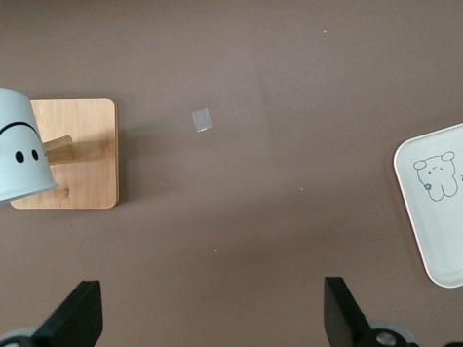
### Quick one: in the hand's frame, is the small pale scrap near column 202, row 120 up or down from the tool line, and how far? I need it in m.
0.063 m up

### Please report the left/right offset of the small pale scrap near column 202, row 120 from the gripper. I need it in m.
0.043 m left

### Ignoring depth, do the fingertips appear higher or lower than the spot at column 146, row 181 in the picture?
Lower

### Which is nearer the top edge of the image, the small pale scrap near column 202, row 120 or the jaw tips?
The small pale scrap near column 202, row 120

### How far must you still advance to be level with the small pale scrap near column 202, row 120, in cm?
Approximately 39.1 cm

